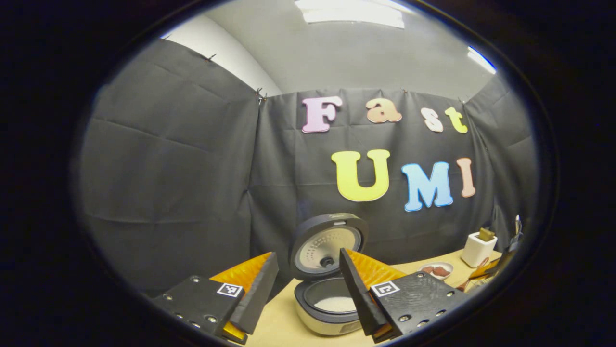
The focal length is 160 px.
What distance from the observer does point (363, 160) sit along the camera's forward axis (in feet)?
2.820

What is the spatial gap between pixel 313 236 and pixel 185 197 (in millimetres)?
603

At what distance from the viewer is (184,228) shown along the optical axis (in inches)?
19.18

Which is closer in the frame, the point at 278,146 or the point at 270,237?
the point at 270,237

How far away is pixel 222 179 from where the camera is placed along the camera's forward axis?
0.766m

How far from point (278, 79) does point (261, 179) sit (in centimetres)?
253.9

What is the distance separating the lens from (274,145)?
1.028 m

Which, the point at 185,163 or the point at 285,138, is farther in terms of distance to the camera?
the point at 285,138

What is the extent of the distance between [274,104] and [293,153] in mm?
560

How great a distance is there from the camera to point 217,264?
57.8 centimetres

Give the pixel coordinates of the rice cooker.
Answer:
(332, 308)

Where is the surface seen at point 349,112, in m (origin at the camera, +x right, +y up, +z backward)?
(0.294, 0.493, -0.973)

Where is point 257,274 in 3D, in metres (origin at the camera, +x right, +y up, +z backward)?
(-0.042, -0.095, -0.098)

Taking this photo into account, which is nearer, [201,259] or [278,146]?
[201,259]

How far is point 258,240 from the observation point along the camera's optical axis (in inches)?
34.41

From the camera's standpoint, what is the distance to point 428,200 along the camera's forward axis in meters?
0.700

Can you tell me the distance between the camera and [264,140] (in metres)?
1.048

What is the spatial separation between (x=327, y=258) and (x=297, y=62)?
9.368 ft
